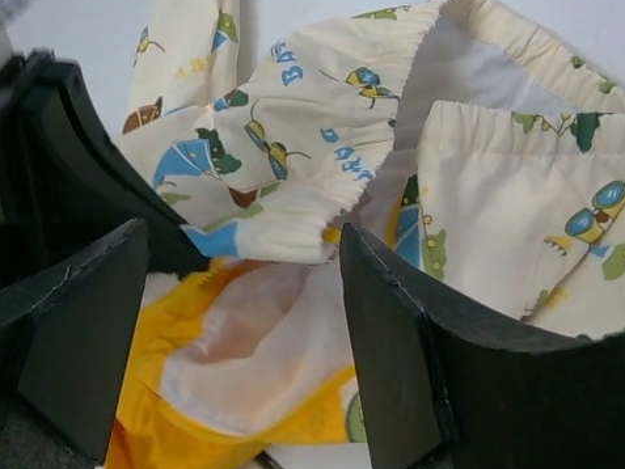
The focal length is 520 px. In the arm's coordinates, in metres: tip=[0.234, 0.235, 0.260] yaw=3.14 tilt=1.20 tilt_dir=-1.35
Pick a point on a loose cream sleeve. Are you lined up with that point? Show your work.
Loose cream sleeve: at (191, 1)
Where the gripper would land if lowered vertically: (429, 274)
Gap right in the picture ≈ -0.182 m
Gap up in the picture ≈ 0.246 m
Picture right, in the arm's axes = (cos(yaw), sin(yaw)) = (cos(3.14), sin(3.14)) = (-1.000, 0.002)
Picture up, in the arm's axes = (-sin(yaw), cos(yaw)) = (-0.002, -1.000)
Move = gap right × picture right + gap up × picture up = -0.182 × (-1.000, 0.002) + 0.246 × (-0.002, -1.000) = (0.182, -0.246) m
Goal = tip + move = (0.234, 0.235) + (0.182, -0.246) = (0.416, -0.011) m
Distance to move = √(0.182² + (-0.246)²) = 0.306 m
Lined up (within 0.02 m)? 0.306 ≥ 0.02, so no
